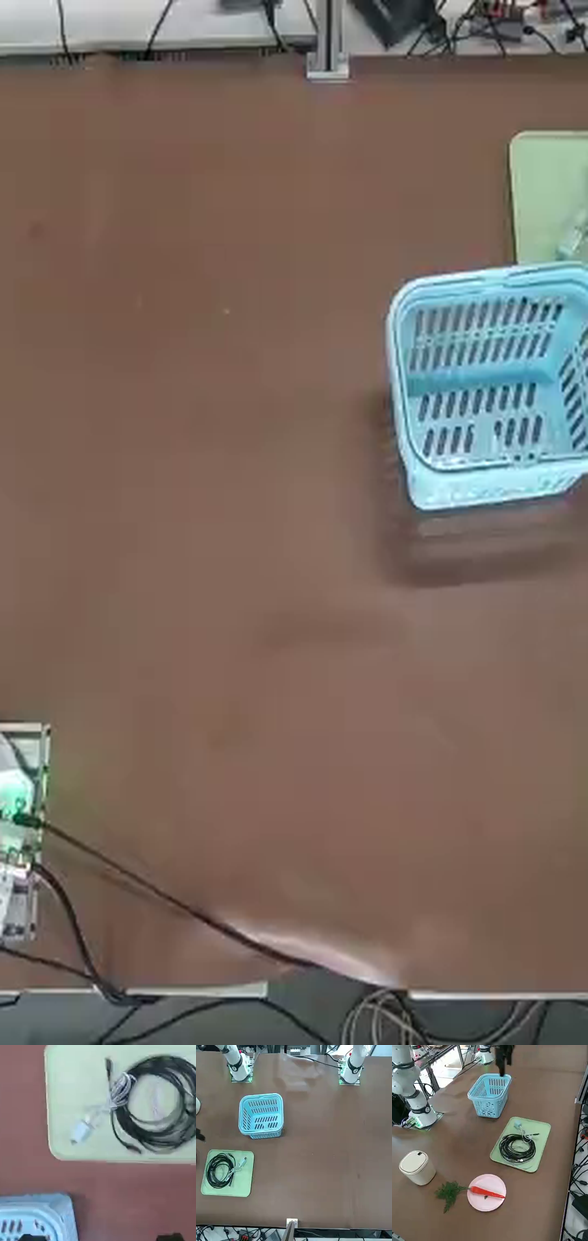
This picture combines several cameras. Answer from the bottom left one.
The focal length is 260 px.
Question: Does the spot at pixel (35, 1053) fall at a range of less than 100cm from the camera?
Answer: yes

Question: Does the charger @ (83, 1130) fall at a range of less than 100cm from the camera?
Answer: yes

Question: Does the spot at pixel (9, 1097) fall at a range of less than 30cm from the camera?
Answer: no

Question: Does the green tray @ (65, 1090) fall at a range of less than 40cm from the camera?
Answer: no

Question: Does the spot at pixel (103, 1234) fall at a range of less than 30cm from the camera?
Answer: no

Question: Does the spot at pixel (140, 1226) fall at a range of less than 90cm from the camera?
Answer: yes

